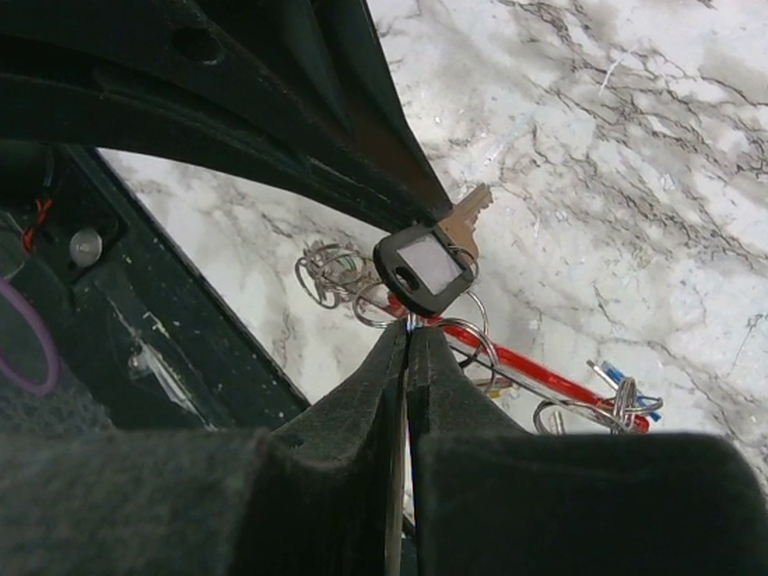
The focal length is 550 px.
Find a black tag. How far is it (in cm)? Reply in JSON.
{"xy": [417, 262], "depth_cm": 14.9}
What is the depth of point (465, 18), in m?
0.383
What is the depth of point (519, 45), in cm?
37.3
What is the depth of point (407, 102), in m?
0.387
